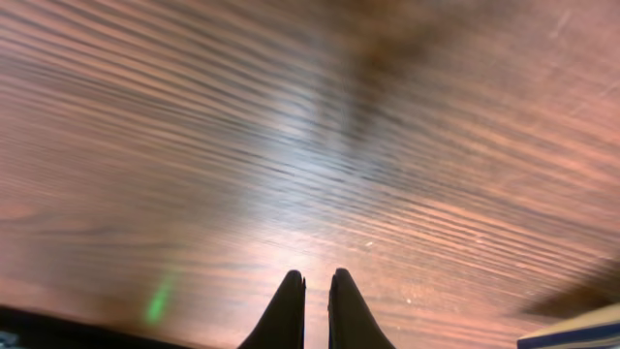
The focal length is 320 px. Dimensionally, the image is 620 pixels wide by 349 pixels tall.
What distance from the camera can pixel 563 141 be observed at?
0.089 m

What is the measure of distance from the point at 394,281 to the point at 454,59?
0.118 meters

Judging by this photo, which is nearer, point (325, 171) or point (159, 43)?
point (159, 43)

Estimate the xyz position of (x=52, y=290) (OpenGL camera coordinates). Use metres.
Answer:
(-0.209, -0.093, -0.252)

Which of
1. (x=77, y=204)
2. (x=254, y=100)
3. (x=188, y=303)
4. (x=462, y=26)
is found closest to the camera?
(x=462, y=26)

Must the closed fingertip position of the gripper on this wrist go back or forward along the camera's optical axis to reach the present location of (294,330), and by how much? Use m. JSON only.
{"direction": "back", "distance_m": 0.025}

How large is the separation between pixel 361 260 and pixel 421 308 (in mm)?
61

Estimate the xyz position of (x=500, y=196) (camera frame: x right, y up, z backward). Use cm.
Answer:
(6.5, -0.7, -10.8)

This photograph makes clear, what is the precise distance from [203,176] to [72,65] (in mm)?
54

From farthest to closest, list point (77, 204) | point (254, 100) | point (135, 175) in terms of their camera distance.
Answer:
point (77, 204)
point (135, 175)
point (254, 100)

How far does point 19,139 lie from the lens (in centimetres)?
12.3

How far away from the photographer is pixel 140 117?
10.6 centimetres

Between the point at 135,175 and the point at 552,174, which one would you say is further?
the point at 135,175

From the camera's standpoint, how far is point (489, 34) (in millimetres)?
72

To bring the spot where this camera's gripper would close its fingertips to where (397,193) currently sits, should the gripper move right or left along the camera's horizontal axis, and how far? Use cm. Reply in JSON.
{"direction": "right", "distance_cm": 3.2}

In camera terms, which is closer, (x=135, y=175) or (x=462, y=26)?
(x=462, y=26)

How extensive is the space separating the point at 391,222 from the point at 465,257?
0.040 metres

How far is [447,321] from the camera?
18.6cm

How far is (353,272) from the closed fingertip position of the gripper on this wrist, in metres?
0.070

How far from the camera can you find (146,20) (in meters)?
0.081

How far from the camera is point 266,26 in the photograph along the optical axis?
78 mm

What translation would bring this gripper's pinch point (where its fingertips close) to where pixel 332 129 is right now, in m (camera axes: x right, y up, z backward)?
(0.008, 0.048, -0.003)

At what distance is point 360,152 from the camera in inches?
4.05

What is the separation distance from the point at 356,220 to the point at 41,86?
0.120 m

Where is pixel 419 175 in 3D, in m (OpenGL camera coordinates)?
(0.037, 0.000, -0.107)

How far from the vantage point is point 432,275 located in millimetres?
151

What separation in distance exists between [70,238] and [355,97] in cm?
18.7
